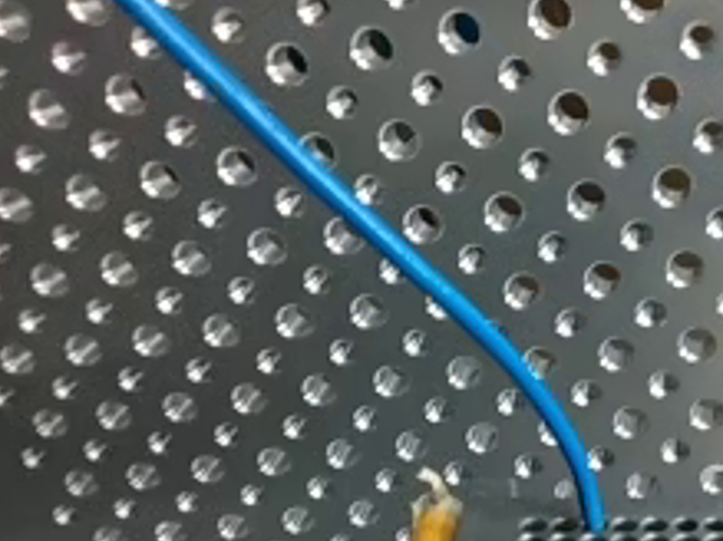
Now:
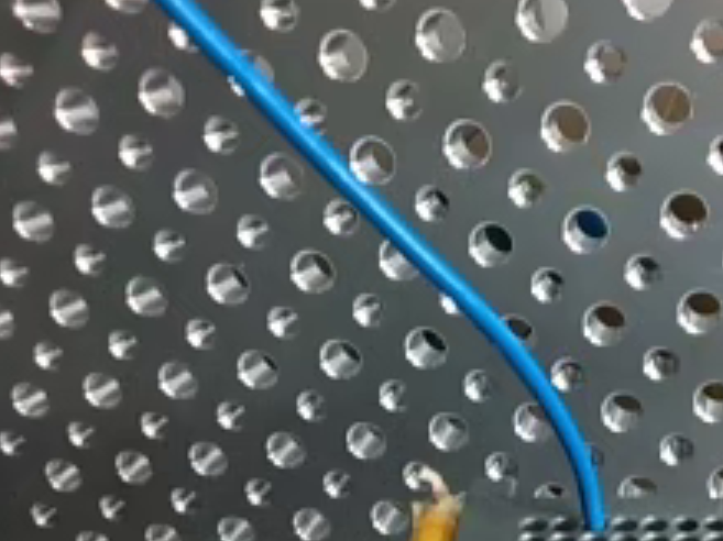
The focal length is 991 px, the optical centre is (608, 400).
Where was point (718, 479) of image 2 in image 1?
[576, 198]
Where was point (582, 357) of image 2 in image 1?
[437, 70]
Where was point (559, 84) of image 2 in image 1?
out of view
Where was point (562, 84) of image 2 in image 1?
out of view
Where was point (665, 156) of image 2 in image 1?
out of view
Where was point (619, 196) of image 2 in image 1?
out of view
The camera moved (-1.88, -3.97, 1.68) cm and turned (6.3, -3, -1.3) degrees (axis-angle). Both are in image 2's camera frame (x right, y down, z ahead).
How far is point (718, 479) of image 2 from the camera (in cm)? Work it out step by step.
Same point in image 1: (576, 198)
Lens distortion: small
Corrected for the turn = (576, 198) rotated by (-6.3, 3, 1.3) degrees = (631, 309)
Shift in y = 309 - 479 = -170 px
Pixels from centre = 309 - 400 = -91 px
Depth = (focal length · move down - pixels from centre · move ahead) / shift = (991 · (-3.97) - (-91) · 1.68) / (-170) = (-3934.27 - (-152.88)) / (-170) = -3781.39 / (-170) = 22.2 cm
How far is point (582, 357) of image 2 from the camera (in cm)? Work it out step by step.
Same point in image 1: (437, 70)
Lens distortion: small
Corrected for the turn = (437, 70) rotated by (-6.3, 3, 1.3) degrees = (500, 186)
Shift in y = 186 - 357 = -171 px
Pixels from centre = 186 - 400 = -214 px
Depth = (focal length · move down - pixels from centre · move ahead) / shift = (991 · (-3.97) - (-214) · 1.68) / (-171) = (-3934.27 - (-359.52)) / (-171) = -3574.75 / (-171) = 20.9 cm
